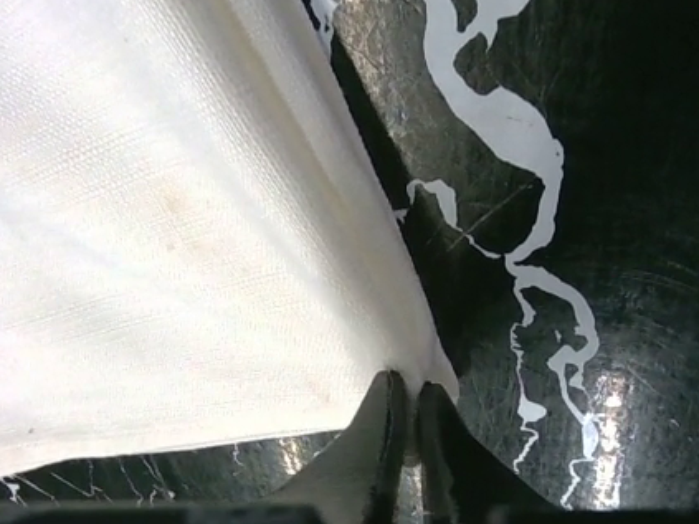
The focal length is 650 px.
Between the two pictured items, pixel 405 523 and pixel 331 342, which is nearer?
pixel 331 342

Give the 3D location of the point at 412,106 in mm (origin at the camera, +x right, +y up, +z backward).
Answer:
(12, 29, -125)

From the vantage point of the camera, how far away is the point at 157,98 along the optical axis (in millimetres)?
138

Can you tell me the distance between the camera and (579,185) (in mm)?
120

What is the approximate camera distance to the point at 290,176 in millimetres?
131

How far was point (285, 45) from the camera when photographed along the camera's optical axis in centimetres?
12.2

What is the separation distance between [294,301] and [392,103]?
5.2cm

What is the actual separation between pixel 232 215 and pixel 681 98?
9.3 cm

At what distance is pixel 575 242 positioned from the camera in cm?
12.6

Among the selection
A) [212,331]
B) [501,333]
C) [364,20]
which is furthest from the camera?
[212,331]

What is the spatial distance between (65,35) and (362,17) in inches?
2.45

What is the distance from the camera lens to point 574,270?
12.9 centimetres

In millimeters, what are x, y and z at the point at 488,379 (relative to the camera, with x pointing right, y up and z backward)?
(34, -28, -153)

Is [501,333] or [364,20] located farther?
[501,333]

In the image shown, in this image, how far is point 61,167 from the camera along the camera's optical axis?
15.9 centimetres

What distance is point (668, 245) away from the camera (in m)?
0.12

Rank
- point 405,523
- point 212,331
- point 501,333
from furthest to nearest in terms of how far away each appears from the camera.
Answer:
point 405,523
point 212,331
point 501,333

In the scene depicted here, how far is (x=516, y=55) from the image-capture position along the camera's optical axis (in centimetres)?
11.3

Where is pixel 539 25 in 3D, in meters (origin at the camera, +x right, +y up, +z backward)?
(0.032, 0.040, -0.109)

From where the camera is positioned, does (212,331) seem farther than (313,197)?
Yes

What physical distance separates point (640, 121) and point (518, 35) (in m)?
0.03

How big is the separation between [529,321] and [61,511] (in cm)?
11.8
